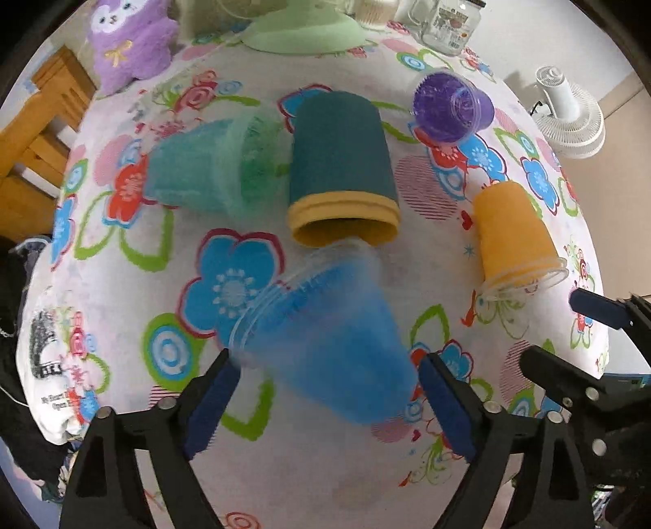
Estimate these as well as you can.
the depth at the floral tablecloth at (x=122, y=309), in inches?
5.8 in
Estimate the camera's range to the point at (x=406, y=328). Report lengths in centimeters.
16.9 cm
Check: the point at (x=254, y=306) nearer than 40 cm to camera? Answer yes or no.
Yes
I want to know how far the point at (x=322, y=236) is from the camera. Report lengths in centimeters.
16.5 cm
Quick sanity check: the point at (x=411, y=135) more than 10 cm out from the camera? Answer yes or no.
Yes
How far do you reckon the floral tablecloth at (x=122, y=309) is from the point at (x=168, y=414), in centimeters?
14.0 cm
